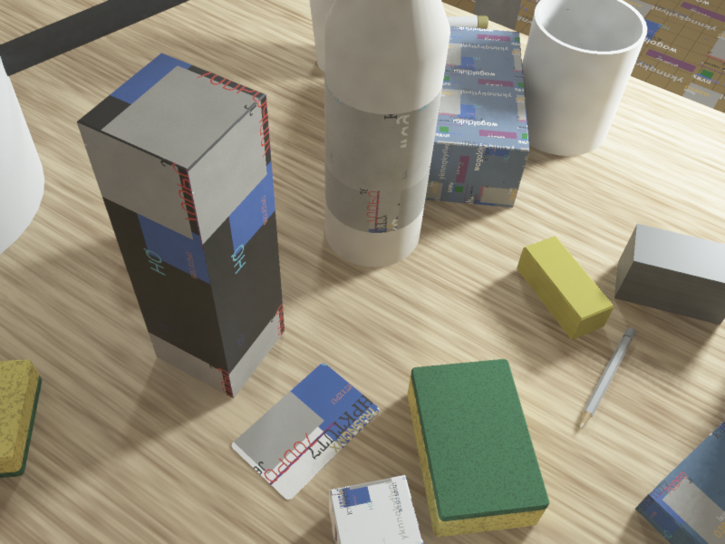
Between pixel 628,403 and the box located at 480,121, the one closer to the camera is pixel 628,403.
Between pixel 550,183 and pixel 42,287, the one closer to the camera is pixel 42,287.
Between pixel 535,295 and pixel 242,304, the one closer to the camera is pixel 242,304.
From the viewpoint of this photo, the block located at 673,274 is 52.4 cm away.
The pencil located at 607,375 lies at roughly 51.1 cm from the camera.
